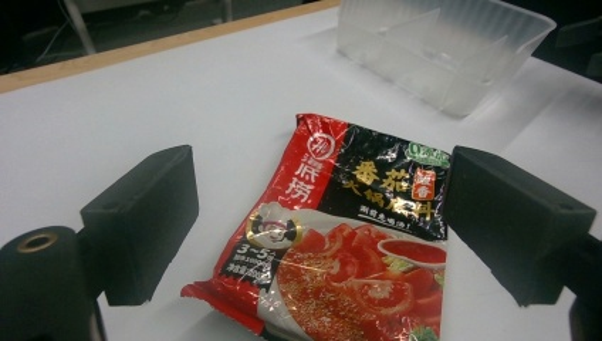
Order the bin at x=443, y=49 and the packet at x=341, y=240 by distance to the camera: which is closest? I'd say the packet.
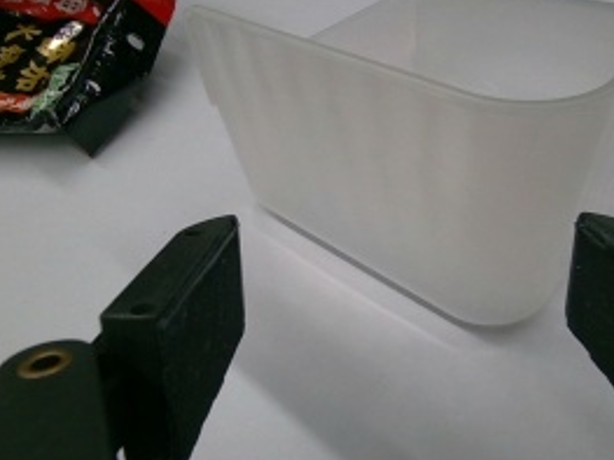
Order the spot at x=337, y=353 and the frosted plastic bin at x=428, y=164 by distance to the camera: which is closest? I'd say the frosted plastic bin at x=428, y=164.
